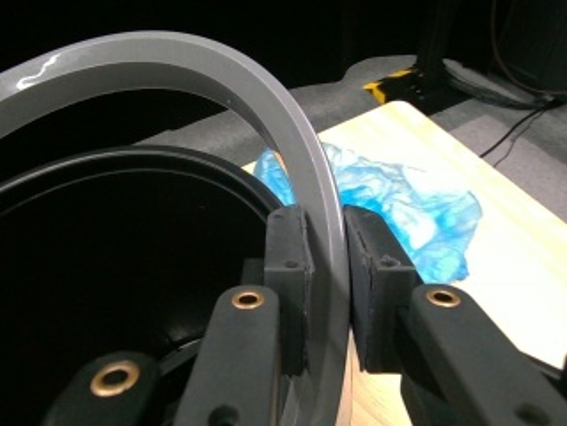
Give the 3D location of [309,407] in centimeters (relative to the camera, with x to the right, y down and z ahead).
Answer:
(0.6, 4.5, 8.8)

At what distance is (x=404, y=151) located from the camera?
599 millimetres

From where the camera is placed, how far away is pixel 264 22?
1.279m

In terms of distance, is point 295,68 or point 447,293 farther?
point 295,68

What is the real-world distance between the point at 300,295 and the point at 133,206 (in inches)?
6.92

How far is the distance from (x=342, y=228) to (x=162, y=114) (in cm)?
139.9

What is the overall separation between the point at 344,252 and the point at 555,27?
5.636 ft

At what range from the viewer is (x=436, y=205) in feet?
1.631

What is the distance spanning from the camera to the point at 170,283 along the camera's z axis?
0.791 ft

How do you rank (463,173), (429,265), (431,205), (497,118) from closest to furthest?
(429,265) → (431,205) → (463,173) → (497,118)

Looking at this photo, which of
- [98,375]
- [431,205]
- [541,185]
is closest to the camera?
[98,375]

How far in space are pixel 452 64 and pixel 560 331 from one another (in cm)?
156.0

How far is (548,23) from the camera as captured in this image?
135.8 centimetres

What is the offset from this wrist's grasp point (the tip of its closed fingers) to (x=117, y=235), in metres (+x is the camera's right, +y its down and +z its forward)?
(-0.109, 0.007, 0.118)

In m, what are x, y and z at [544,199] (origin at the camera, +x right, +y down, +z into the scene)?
(0.900, -0.046, 1.302)

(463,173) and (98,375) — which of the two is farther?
(463,173)

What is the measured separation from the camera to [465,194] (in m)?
0.484

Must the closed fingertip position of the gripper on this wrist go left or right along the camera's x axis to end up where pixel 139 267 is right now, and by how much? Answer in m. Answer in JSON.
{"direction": "left", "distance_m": 0.099}

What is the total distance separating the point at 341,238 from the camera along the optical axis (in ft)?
0.325

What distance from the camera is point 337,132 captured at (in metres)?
0.644

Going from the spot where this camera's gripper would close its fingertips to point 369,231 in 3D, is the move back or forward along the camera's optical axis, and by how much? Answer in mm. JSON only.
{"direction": "back", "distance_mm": 20}

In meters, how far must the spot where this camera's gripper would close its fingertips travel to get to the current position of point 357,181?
0.382

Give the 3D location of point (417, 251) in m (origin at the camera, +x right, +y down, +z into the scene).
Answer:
(0.156, 0.044, 0.446)

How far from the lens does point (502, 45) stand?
4.950 feet

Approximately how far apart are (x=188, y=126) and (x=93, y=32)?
1.669ft

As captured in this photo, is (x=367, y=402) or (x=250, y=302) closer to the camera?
(x=250, y=302)

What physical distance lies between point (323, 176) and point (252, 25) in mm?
1309
